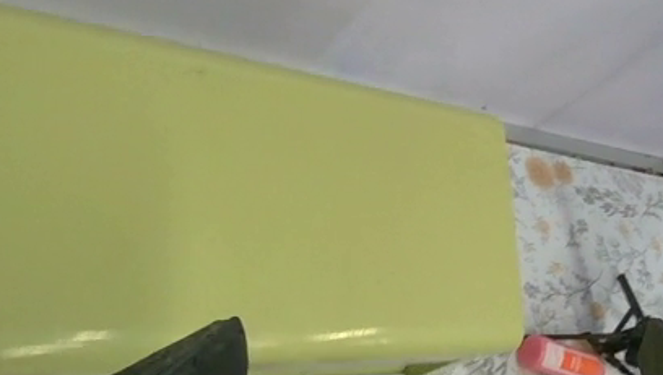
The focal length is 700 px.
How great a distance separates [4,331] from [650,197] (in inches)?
30.19

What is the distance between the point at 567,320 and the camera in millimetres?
669

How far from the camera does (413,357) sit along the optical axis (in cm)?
36.0

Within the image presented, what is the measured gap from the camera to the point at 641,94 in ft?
2.46

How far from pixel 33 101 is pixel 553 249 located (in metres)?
0.54

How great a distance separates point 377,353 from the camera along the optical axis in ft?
1.13

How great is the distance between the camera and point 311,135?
35.4cm

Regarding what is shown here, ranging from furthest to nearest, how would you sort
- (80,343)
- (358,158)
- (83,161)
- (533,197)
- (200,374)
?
(533,197) > (358,158) > (83,161) > (80,343) > (200,374)

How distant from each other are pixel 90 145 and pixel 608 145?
713 millimetres

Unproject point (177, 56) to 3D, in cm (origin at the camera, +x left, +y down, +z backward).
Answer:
(6.7, -5.8, -33.8)

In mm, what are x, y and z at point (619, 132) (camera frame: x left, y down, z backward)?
(-358, -71, -831)

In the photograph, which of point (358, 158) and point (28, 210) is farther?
point (358, 158)

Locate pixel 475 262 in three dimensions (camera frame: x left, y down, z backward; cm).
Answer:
(-8.1, 4.2, -38.3)

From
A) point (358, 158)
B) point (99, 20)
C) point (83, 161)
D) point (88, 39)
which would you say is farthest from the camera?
point (99, 20)

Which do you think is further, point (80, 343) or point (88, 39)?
point (88, 39)

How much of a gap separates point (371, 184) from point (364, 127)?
31mm

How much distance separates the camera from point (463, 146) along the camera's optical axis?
401mm

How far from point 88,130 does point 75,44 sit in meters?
0.04

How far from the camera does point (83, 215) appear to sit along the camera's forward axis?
0.963 feet

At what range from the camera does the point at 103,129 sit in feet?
1.01

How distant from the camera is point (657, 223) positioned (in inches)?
32.21

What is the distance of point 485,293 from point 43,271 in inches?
8.59

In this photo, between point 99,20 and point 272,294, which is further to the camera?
point 99,20
